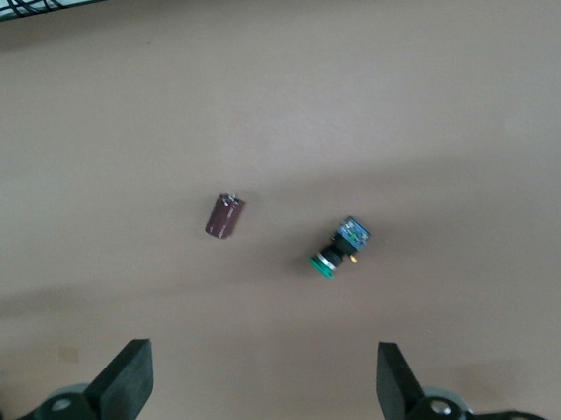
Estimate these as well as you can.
**Estimate the distance from the camera to pixel (66,306). Give it in inches.**
About 21.7 in from the camera.

**Estimate the distance from the camera to pixel (103,227). Give it in inches.**
20.7 in from the camera.

**Kindly provide the distance between pixel (73,256) and pixel (413,225). Give it in inches.**
Around 18.1 in.

